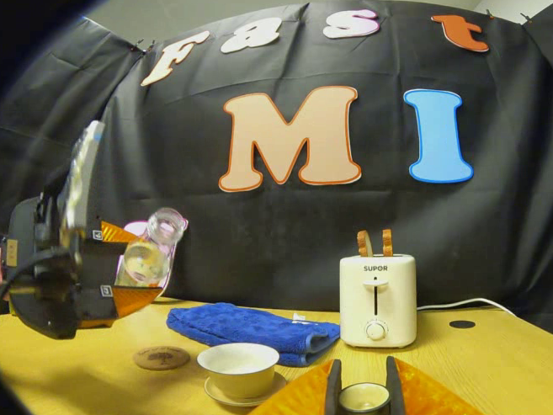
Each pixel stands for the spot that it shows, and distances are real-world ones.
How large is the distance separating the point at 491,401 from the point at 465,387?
0.151ft

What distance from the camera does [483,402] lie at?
0.13 m

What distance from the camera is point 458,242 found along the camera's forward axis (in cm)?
52.1

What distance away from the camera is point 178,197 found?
0.85 m

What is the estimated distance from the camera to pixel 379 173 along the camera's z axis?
0.64m

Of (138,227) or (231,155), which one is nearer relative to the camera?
(231,155)

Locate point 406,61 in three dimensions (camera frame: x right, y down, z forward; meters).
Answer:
(0.343, -0.542, 0.665)

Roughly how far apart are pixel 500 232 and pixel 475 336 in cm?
31.6

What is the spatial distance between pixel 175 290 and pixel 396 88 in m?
0.98

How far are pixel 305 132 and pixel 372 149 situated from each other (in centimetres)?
19.0

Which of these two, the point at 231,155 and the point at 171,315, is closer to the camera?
the point at 171,315

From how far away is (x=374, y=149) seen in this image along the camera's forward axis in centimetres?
64.8

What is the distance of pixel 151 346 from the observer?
1.331ft

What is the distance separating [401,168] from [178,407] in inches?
27.19

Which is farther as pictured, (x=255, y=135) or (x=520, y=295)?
(x=255, y=135)

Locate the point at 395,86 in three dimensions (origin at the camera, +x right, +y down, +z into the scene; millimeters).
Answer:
(302, -413, 658)

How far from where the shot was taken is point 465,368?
219 millimetres

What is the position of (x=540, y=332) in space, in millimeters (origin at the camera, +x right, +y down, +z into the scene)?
(433, 234, 241)

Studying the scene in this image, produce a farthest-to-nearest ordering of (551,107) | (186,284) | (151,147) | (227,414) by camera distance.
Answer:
(151,147), (186,284), (551,107), (227,414)

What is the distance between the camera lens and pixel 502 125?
1.673 feet

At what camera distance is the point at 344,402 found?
90 mm

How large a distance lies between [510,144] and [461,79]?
0.934ft

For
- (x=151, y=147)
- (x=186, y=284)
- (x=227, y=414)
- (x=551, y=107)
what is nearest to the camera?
(x=227, y=414)
